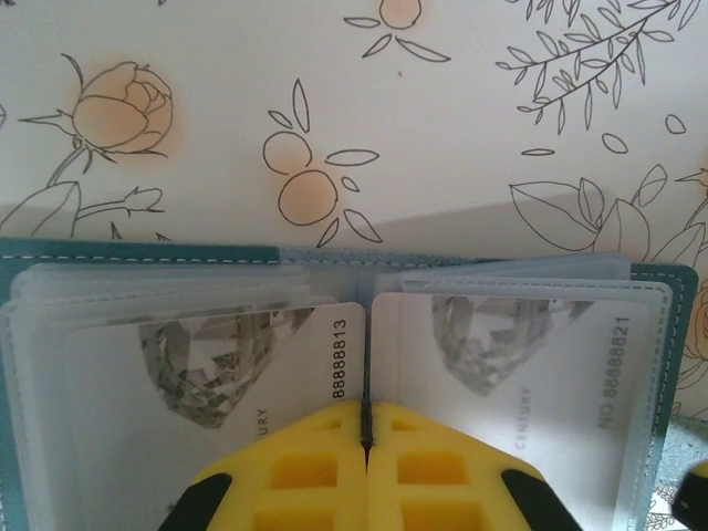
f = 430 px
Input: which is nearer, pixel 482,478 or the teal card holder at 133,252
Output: pixel 482,478
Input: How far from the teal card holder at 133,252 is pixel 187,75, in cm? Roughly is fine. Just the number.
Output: 4
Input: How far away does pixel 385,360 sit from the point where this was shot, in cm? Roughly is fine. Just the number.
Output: 9
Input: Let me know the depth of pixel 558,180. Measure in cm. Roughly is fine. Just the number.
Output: 10
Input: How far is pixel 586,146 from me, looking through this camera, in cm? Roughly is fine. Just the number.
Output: 10
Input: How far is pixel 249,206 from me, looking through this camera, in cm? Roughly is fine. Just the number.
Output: 9
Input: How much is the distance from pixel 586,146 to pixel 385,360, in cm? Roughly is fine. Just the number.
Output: 7
